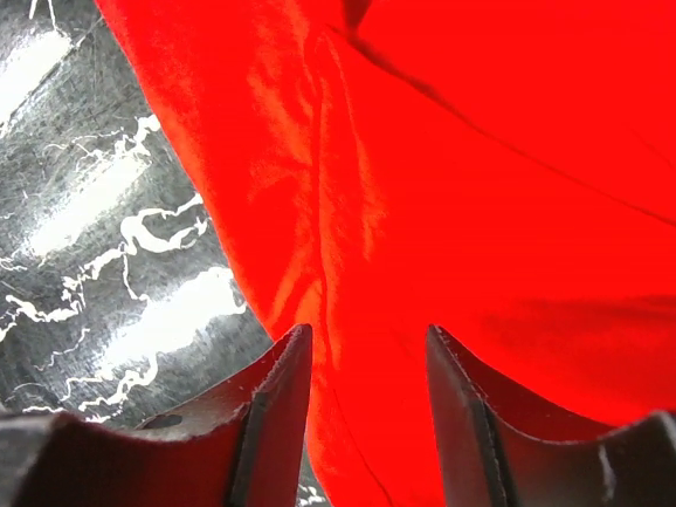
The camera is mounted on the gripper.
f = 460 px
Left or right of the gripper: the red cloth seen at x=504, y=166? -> Right.
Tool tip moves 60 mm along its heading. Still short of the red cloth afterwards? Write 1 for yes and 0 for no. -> 0
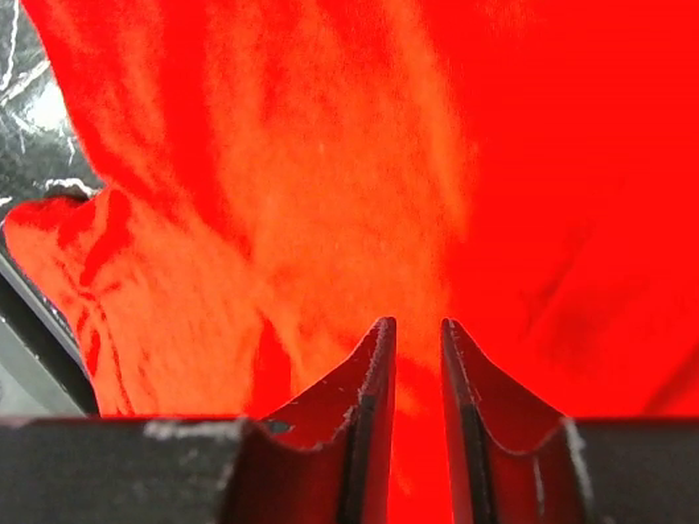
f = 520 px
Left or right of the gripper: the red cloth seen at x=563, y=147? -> Right.
